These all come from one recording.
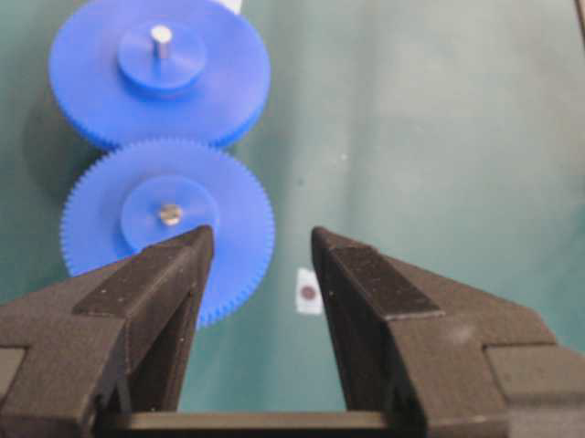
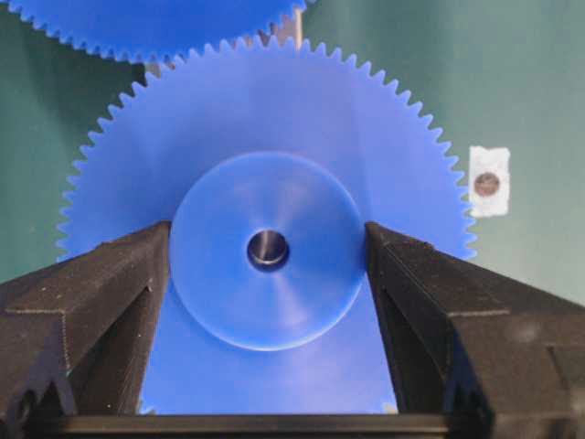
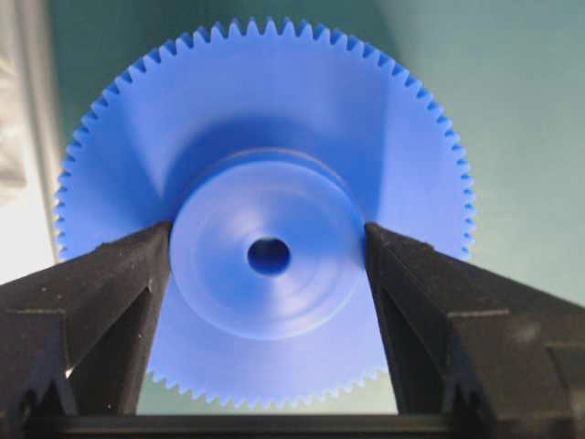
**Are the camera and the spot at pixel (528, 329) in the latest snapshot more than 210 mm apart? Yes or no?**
no

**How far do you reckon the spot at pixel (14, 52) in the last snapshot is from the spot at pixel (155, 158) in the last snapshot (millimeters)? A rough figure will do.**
Going straight from the spot at pixel (14, 52) in the last snapshot to the spot at pixel (155, 158) in the last snapshot covers 69 mm.

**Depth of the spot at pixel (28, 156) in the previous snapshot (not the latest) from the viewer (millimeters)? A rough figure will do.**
The spot at pixel (28, 156) in the previous snapshot (not the latest) appears at a camera distance of 246 mm.

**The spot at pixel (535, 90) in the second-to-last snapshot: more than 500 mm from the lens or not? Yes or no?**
no

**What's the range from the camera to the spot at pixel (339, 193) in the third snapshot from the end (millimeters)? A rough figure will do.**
The picture puts the spot at pixel (339, 193) in the third snapshot from the end at a depth of 443 mm.

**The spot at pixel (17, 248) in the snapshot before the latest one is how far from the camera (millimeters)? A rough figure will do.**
Judging by eye, the spot at pixel (17, 248) in the snapshot before the latest one is 260 mm from the camera.

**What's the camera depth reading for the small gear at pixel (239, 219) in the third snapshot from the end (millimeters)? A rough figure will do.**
The small gear at pixel (239, 219) in the third snapshot from the end is at a depth of 353 mm.

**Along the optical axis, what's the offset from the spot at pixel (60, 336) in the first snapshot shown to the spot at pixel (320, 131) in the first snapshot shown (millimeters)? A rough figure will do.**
Along the optical axis, the spot at pixel (320, 131) in the first snapshot shown is offset behind the spot at pixel (60, 336) in the first snapshot shown by 381 mm.

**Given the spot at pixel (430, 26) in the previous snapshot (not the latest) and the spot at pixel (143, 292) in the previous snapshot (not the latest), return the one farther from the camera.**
Seen from the camera, of the spot at pixel (430, 26) in the previous snapshot (not the latest) and the spot at pixel (143, 292) in the previous snapshot (not the latest) the further one is the spot at pixel (430, 26) in the previous snapshot (not the latest).

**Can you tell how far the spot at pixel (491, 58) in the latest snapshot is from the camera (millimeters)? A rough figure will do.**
From where the picture was taken, the spot at pixel (491, 58) in the latest snapshot is about 198 mm away.

